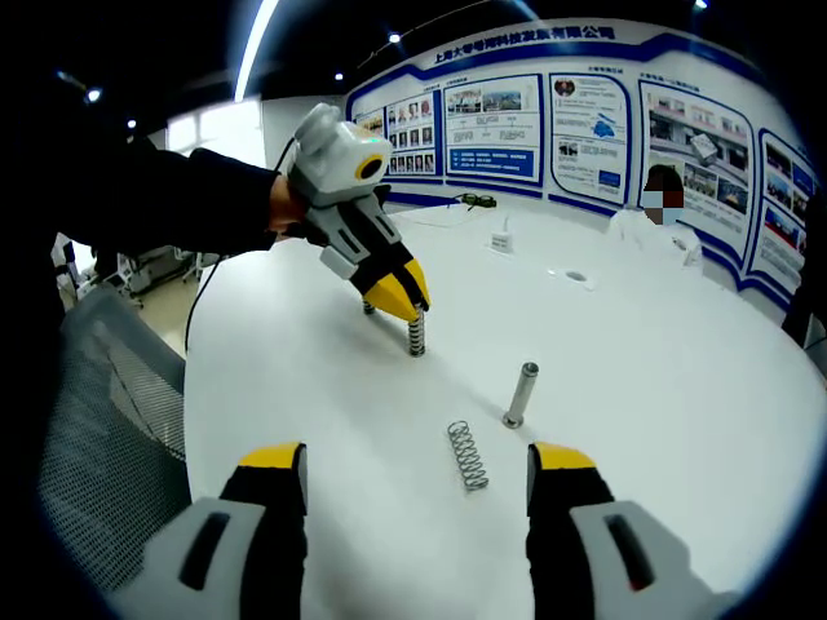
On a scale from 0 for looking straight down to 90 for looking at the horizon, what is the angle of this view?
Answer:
Approximately 59°
